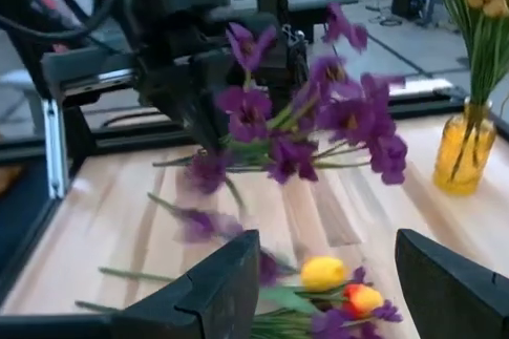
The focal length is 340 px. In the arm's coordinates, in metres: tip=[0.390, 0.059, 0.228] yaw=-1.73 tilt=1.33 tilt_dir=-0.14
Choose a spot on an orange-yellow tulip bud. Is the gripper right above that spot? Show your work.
Orange-yellow tulip bud: at (323, 272)
Where the gripper would land: below the picture
Offset right in the picture ≈ 0.006 m
Offset up in the picture ≈ 0.159 m
Picture right, in the arm's axes = (cos(yaw), sin(yaw)) = (cos(-1.73), sin(-1.73)) = (-0.159, -0.987)
Picture up, in the arm's axes = (-sin(yaw), cos(yaw)) = (0.987, -0.159)
Move = offset right × picture right + offset up × picture up = 0.006 × (-0.159, -0.987) + 0.159 × (0.987, -0.159) = (0.156, -0.031) m
New position = tip + move = (0.390, 0.059) + (0.156, -0.031) = (0.546, 0.028) m
Length of the move = √(0.156² + (-0.031)²) = 0.159 m
Lined up (within 0.02 m)? 0.159 ≥ 0.02, so no
